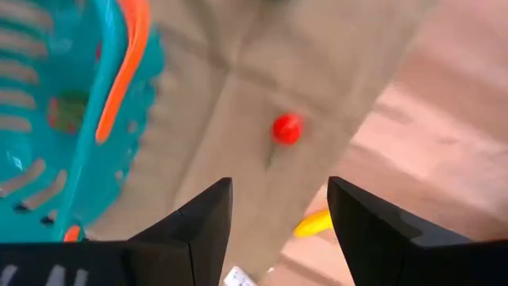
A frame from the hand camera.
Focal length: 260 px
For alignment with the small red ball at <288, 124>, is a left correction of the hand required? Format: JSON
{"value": false}
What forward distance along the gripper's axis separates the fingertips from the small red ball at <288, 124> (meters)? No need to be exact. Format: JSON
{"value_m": 0.11}
